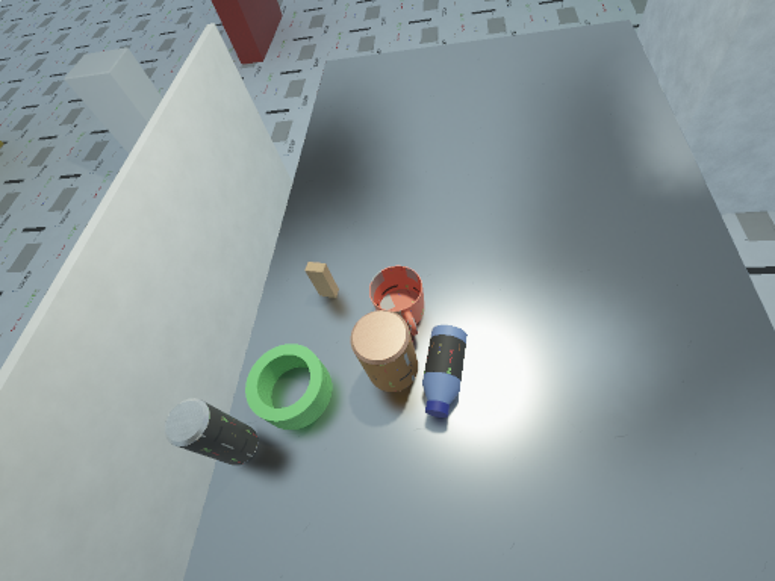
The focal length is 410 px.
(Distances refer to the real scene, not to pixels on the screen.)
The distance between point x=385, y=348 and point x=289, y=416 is 16.0 cm.
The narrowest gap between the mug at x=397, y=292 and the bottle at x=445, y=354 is 1.8 cm.
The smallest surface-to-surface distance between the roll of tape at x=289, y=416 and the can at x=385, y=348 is 5.5 cm.
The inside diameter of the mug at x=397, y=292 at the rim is 7.5 cm.
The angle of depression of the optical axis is 56°.
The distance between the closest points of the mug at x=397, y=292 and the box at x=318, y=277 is 7.4 cm.
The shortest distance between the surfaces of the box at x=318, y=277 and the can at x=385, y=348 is 12.1 cm.
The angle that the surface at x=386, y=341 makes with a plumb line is 90°.
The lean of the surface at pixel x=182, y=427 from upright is 90°.
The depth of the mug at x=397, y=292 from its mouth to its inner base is 5.9 cm.
